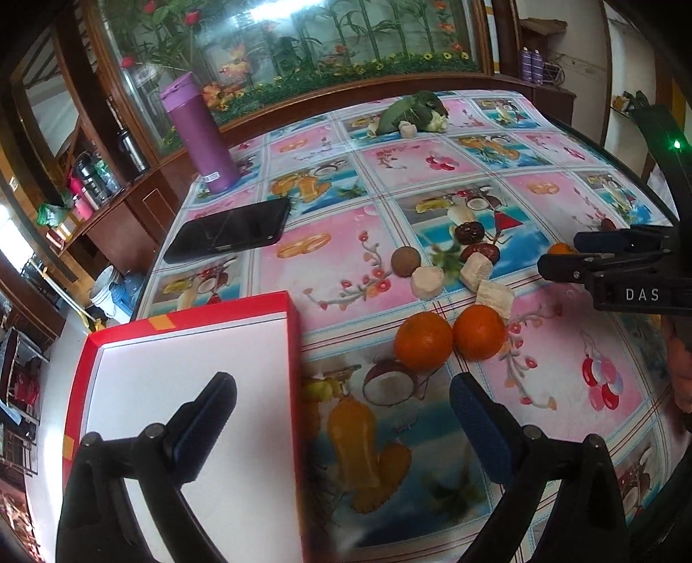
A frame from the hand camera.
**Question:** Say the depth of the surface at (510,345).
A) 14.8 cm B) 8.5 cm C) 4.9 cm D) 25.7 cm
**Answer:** A) 14.8 cm

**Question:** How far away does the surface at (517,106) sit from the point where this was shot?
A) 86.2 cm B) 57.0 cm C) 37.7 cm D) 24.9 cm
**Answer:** C) 37.7 cm

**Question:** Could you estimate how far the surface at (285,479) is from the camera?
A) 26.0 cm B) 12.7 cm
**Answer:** B) 12.7 cm

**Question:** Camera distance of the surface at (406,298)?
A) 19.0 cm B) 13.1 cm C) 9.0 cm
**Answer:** A) 19.0 cm

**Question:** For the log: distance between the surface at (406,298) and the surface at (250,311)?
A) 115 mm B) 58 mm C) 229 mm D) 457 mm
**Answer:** A) 115 mm

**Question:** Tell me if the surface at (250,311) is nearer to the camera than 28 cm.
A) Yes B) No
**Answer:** A) Yes

